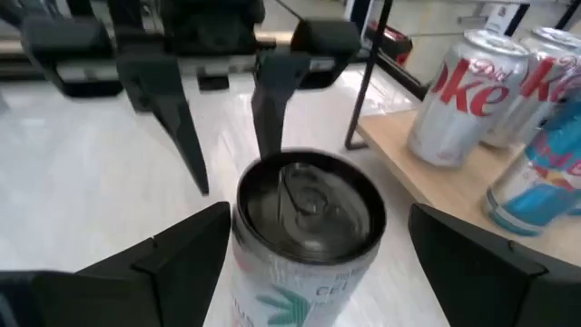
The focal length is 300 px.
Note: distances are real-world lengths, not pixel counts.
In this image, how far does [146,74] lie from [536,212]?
298 mm

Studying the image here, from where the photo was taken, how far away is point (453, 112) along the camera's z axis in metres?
0.267

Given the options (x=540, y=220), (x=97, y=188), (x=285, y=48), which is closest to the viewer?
(x=285, y=48)

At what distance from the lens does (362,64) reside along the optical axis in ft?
1.951

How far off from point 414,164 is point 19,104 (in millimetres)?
484

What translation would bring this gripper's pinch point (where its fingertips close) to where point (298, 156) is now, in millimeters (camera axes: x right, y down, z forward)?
(-9, -22, 13)

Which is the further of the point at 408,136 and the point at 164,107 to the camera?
the point at 408,136

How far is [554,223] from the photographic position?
27.2 centimetres

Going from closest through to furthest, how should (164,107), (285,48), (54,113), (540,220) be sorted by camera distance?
(164,107) < (285,48) < (540,220) < (54,113)

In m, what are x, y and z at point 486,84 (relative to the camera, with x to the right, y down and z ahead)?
(0.158, -0.067, 0.241)

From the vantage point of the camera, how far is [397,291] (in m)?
0.255

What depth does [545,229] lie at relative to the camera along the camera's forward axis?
0.835ft

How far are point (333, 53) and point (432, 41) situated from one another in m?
3.721

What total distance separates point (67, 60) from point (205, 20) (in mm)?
73

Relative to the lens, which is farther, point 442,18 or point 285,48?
point 442,18

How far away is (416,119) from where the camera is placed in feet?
1.022

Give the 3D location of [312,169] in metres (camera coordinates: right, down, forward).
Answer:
(0.007, 0.002, 0.122)

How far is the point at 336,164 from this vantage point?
4.81 inches

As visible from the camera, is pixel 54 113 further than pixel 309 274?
Yes

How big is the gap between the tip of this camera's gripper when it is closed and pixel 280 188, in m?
0.019

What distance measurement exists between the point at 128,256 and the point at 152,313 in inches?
0.54

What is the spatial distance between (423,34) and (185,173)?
3797mm

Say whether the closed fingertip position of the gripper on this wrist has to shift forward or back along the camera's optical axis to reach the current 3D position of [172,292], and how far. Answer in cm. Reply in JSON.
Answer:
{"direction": "back", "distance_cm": 4.2}

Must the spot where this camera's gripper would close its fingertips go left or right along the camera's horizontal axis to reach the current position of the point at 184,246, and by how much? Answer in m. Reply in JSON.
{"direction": "left", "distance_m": 0.037}

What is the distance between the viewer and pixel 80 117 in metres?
0.363

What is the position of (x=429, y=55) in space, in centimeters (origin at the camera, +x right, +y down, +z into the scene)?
(137.7, -111.5, 298.2)

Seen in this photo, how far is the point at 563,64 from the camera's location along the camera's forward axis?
0.277m
